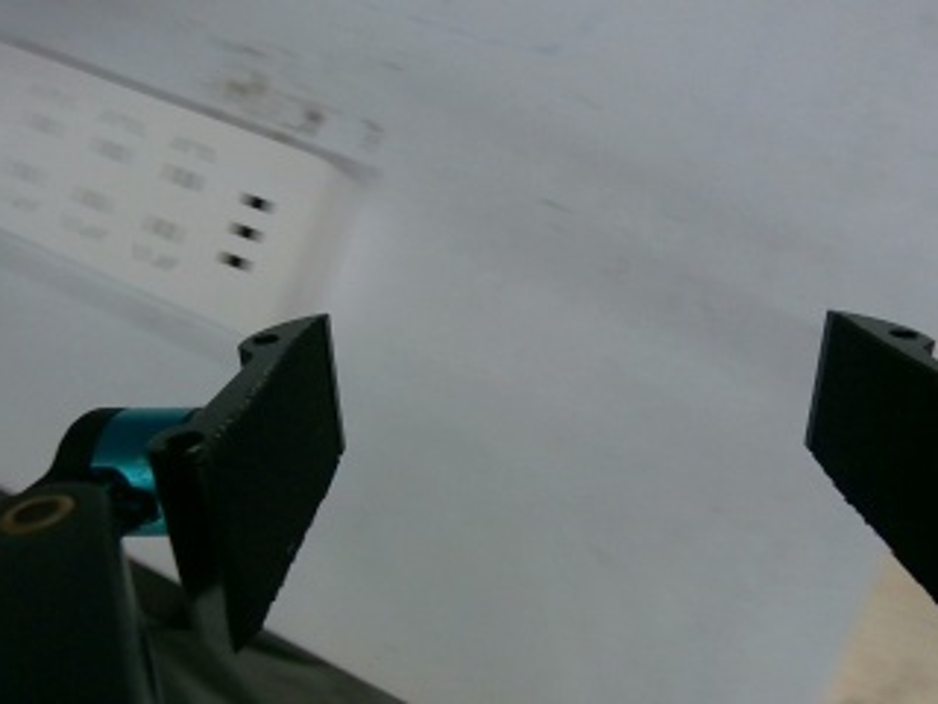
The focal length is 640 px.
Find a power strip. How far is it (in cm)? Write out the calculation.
Location: (194, 209)
Endpoints: (103, 272), (173, 104)
Size in pixels = √((173 - 103)² + (272 - 104)²) = 182 px
Actual size ≈ 8.6 cm
Depth = focal length × actual size / size in pixels = 640 × 8.6 / 182 = 30.2 cm
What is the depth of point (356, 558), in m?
0.298
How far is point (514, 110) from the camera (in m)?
0.297
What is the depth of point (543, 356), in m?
0.288
